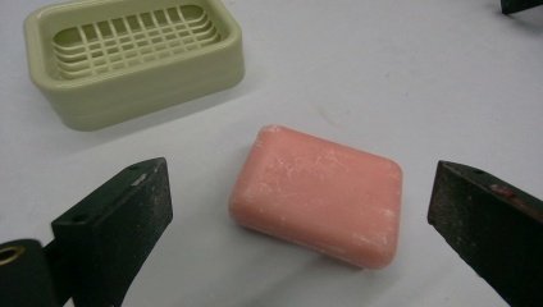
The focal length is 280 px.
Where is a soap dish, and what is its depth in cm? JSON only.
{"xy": [128, 56], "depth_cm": 18.7}
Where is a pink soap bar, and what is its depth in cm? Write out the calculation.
Pixel: (315, 196)
Edge pixels: (243, 167), (398, 221)
Apparent span = √((398 − 243)² + (221 − 167)²) = 164 px
Physical span ≈ 7.4 cm
Depth = focal length × physical span ÷ apparent span = 280 × 7.4 ÷ 164 = 12.6 cm
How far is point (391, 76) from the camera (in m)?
0.217
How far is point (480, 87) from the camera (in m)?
0.218
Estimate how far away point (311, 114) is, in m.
0.189
